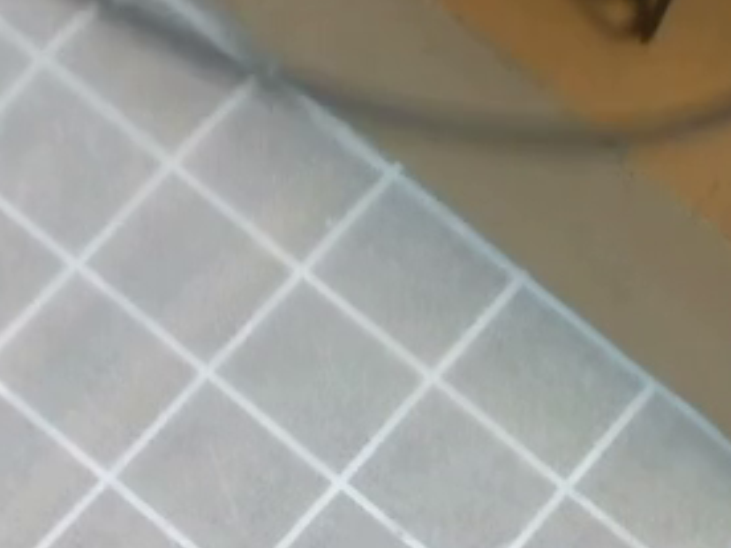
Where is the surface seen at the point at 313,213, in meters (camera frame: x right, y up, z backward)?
(-0.014, 0.017, -0.458)

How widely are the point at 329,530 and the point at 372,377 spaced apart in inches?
1.75

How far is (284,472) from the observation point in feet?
1.43

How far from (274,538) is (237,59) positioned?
0.14 m

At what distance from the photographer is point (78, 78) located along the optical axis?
18.61 inches

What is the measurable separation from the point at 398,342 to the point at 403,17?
0.12 m

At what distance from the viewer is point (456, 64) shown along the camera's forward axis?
35.4 centimetres

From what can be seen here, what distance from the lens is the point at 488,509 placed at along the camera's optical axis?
0.43 metres

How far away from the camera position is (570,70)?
18.43 inches

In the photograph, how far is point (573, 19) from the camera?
1.553ft

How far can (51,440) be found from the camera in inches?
17.30

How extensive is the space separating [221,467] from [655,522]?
119 mm

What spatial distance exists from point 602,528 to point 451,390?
5.7 centimetres

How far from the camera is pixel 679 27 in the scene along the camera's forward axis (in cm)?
47.1

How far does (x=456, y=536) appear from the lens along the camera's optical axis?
0.43 metres

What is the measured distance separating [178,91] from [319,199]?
5.2 centimetres

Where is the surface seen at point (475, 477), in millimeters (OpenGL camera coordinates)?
(30, -56, -432)

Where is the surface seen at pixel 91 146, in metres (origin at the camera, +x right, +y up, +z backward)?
(-0.077, 0.035, -0.466)
